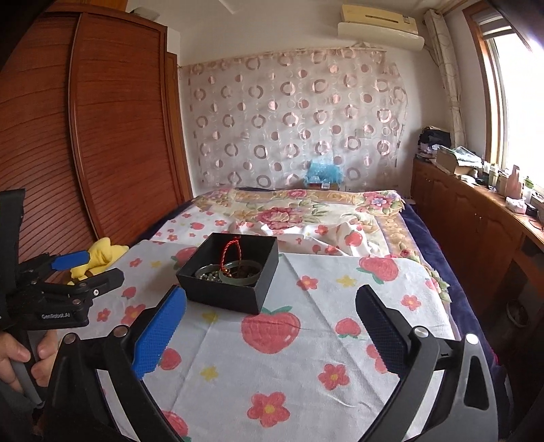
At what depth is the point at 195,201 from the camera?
1366mm

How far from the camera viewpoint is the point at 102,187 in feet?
2.423

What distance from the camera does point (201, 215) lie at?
118.6 centimetres

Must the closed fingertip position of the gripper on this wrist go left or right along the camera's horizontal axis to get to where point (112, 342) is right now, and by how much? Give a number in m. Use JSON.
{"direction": "left", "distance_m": 0.061}

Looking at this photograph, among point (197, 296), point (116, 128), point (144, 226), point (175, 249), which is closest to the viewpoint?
point (197, 296)

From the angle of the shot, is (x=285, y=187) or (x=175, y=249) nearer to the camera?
(x=175, y=249)

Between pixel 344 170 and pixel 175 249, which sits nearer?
pixel 175 249

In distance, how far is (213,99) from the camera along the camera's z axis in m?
1.854

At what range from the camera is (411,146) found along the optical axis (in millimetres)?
1670

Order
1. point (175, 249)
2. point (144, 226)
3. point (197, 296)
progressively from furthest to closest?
1. point (144, 226)
2. point (175, 249)
3. point (197, 296)

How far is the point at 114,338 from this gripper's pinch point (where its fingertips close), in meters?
0.096

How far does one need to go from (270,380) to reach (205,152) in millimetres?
2337

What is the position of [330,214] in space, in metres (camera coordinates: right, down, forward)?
(0.341, -0.085, 1.173)

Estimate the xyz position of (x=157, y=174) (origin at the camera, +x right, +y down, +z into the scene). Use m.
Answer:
(-0.710, -0.341, 1.140)

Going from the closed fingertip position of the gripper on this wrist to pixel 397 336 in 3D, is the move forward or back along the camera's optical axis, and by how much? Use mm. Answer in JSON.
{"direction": "back", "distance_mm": 68}

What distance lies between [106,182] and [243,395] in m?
1.047

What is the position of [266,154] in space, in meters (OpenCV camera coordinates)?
(-0.048, -0.767, 2.062)

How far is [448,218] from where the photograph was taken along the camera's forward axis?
1178 millimetres

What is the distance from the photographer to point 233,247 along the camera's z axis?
383 mm

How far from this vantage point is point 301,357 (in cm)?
21.7

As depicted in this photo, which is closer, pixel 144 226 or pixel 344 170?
pixel 144 226

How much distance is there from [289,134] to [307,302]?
1941 mm

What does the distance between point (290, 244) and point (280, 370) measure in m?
0.696

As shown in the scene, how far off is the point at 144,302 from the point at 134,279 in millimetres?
85

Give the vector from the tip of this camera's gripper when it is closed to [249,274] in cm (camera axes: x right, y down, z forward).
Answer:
(-3.6, 3.6, 20.4)

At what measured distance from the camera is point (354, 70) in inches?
57.32

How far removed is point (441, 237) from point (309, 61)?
77.78 inches
